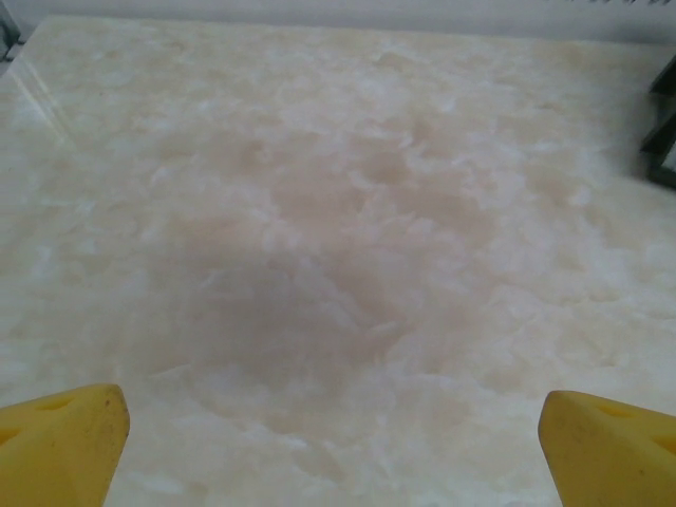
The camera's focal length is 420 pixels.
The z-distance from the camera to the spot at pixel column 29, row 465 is 6.6 cm.
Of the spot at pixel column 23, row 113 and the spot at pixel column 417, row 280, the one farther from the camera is the spot at pixel column 23, row 113.
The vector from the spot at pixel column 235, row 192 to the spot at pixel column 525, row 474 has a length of 26.2 cm.
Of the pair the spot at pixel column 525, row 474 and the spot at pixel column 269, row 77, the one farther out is the spot at pixel column 269, row 77.
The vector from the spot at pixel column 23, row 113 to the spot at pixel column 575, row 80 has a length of 51.2 cm.
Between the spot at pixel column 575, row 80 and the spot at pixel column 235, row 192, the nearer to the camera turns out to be the spot at pixel column 235, row 192.
